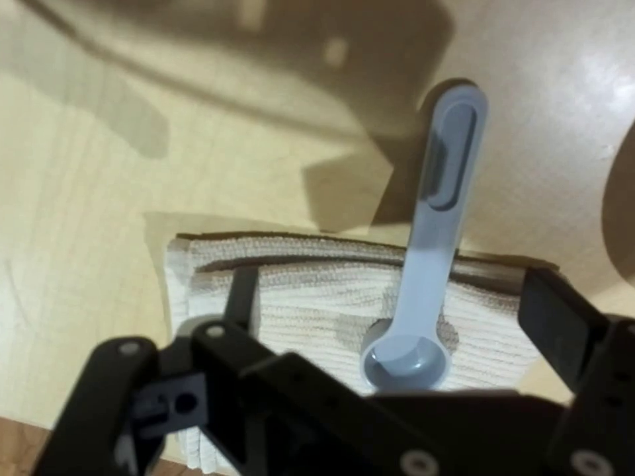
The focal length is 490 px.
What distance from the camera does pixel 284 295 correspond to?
0.674 ft

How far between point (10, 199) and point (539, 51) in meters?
0.220

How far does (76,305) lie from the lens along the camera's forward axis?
255 mm

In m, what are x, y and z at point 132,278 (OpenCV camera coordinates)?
(-0.093, 0.020, 0.241)

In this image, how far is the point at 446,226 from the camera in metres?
0.196

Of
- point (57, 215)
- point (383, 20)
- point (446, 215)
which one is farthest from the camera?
point (57, 215)

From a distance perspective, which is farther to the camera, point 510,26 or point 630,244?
point 630,244

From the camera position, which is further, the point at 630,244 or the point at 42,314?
the point at 42,314

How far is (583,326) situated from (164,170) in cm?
15.8

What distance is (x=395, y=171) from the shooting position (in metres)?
0.197

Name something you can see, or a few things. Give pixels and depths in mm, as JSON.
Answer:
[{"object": "cloth", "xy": [299, 317], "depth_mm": 236}, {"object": "spoon", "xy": [428, 258], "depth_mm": 203}]

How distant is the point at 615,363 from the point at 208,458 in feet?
0.980

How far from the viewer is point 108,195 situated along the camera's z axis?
0.207 meters

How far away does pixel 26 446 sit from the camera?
2281 millimetres

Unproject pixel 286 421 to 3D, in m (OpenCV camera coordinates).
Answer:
(-0.006, 0.033, 0.086)

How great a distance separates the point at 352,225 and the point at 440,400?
126mm

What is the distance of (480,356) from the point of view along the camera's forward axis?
0.245 meters

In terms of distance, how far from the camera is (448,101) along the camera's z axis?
6.85 inches
